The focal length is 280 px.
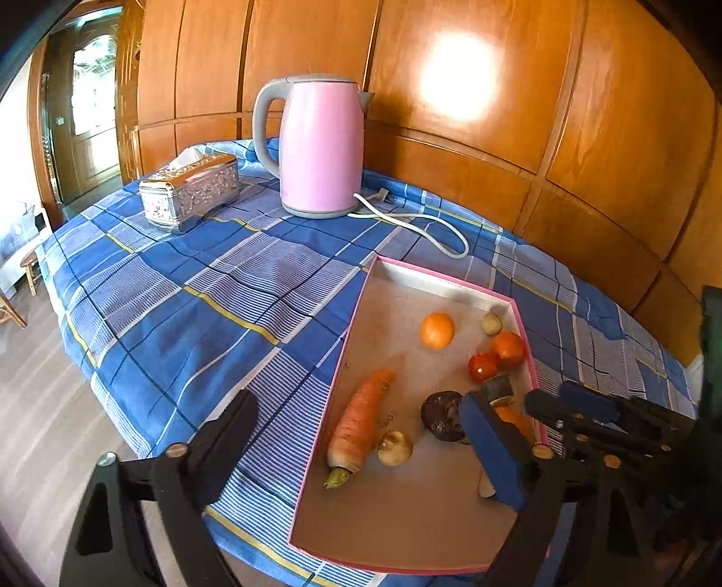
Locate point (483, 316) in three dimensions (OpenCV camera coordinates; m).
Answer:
(0.146, 0.003, 0.302)

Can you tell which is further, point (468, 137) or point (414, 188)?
point (414, 188)

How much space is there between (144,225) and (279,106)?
1.401 ft

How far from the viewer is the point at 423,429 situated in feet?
0.683

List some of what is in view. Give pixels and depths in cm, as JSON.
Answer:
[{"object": "tablecloth", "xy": [203, 316], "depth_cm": 26.0}]

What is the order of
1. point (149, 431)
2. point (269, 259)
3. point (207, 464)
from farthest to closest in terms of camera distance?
point (269, 259) → point (149, 431) → point (207, 464)

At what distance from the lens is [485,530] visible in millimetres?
147

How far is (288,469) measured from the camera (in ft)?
0.579

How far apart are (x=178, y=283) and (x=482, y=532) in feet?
1.340

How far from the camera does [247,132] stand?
0.610 m

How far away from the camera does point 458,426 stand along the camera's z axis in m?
0.188

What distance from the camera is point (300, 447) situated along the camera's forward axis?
0.190 m

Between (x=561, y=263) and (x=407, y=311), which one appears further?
(x=561, y=263)

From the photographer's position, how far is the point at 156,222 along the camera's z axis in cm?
38.0

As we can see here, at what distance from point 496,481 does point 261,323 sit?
24.2cm

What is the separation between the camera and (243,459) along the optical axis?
0.570 feet

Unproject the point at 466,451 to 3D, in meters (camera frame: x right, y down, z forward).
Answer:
(0.089, 0.113, 0.196)

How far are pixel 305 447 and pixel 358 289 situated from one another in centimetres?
18.8
